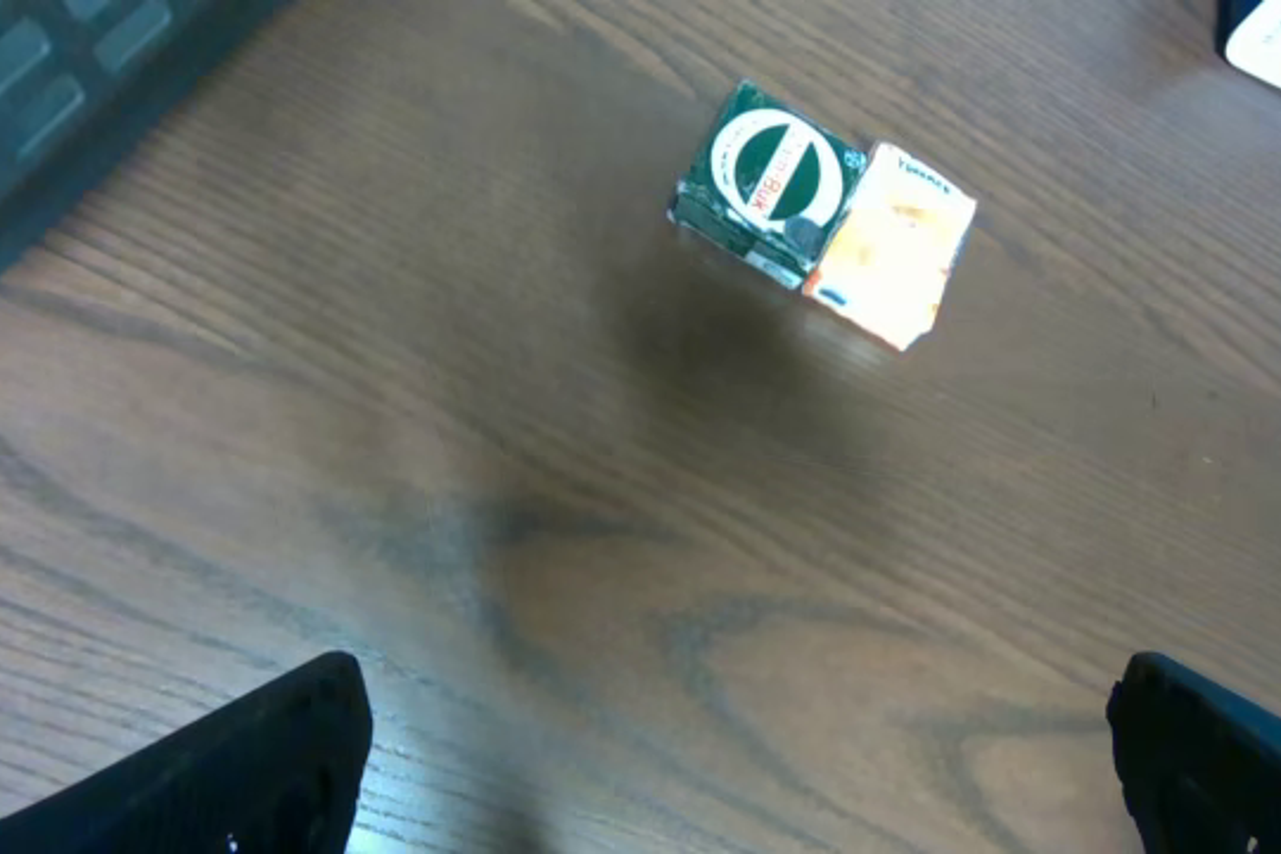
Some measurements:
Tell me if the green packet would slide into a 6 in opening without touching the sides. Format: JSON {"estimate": true}
